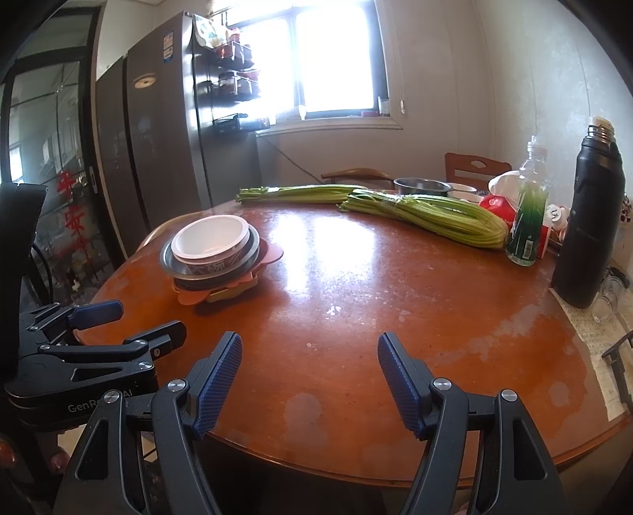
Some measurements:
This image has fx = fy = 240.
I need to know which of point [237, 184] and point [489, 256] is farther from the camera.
point [237, 184]
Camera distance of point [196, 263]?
about 0.267 m
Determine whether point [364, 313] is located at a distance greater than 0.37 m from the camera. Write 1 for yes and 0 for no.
0
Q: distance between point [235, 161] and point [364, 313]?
about 1.244 m
